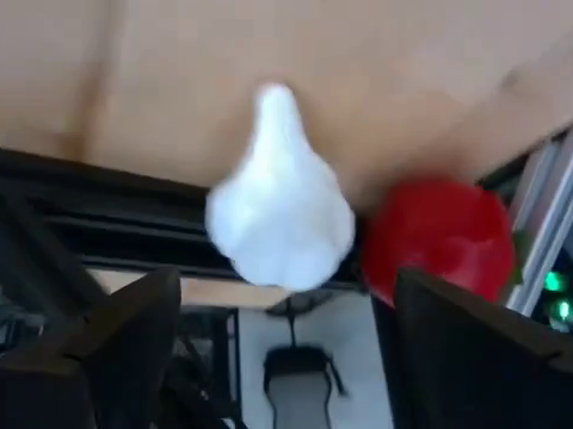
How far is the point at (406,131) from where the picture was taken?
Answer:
0.173 m
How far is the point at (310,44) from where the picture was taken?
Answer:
0.127 m
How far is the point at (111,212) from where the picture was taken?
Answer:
0.170 m
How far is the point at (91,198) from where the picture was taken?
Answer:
0.163 m
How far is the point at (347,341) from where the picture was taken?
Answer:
2.844 m
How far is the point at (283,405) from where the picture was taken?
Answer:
2.491 m
